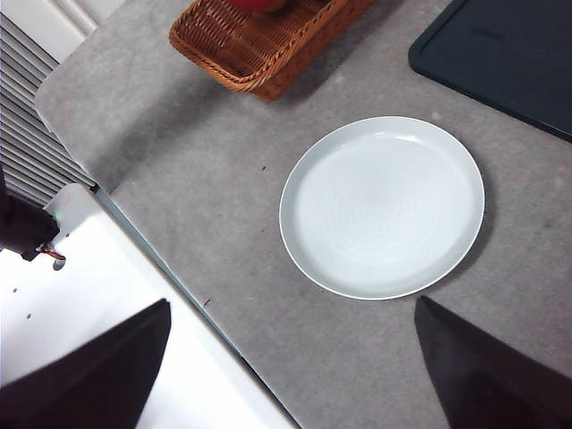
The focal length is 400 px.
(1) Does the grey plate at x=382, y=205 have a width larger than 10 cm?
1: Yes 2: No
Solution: 1
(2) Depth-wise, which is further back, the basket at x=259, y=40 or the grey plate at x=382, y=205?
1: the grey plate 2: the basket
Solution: 2
